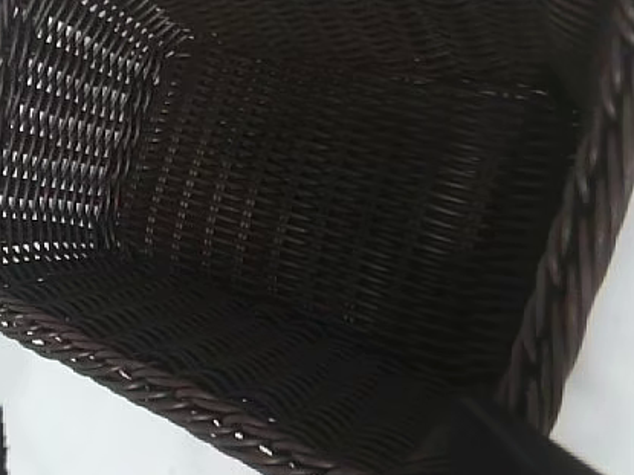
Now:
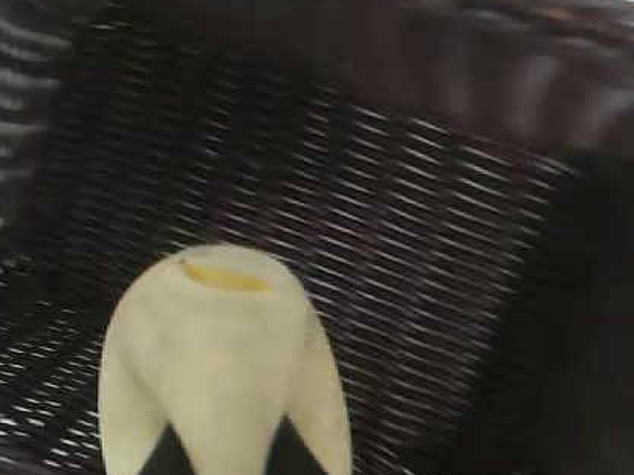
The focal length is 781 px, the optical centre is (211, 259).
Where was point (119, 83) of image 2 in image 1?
[192, 95]
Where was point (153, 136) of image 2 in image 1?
[215, 130]
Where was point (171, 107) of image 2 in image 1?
[229, 106]
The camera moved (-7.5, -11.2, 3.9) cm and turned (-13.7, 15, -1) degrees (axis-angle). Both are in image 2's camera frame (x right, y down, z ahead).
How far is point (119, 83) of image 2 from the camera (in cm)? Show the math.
In image 1: (192, 95)
Lens distortion: small
Corrected for the turn = (192, 95) rotated by (13.7, -15, 1) degrees = (-26, -130)
Shift in y = -130 - 83 = -213 px
Pixels from centre = -130 - 259 = -389 px
Depth = (focal length · move down - pixels from centre · move ahead) / shift = (781 · (-11.2) - (-389) · 3.9) / (-213) = (-8747.2 - (-1517.1)) / (-213) = -7230.1 / (-213) = 33.9 cm
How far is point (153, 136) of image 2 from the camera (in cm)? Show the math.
In image 1: (215, 130)
Lens distortion: small
Corrected for the turn = (215, 130) rotated by (13.7, -15, 1) degrees = (2, -85)
Shift in y = -85 - 136 = -221 px
Pixels from centre = -85 - 259 = -344 px
Depth = (focal length · move down - pixels from centre · move ahead) / shift = (781 · (-11.2) - (-344) · 3.9) / (-221) = (-8747.2 - (-1341.6)) / (-221) = -7405.6 / (-221) = 33.5 cm
